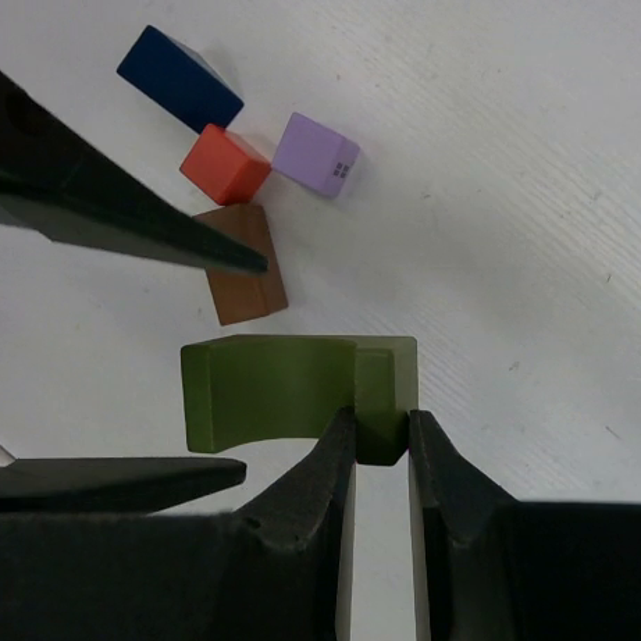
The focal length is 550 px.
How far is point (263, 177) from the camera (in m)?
0.290
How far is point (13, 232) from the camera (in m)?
0.332
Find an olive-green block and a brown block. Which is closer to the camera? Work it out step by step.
Olive-green block: at (252, 388), depth ≈ 15.9 cm
Brown block: at (246, 298), depth ≈ 28.3 cm
Compare the depths: 15.9 < 28.3
Closer to the camera: olive-green block
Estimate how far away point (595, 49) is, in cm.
25.0
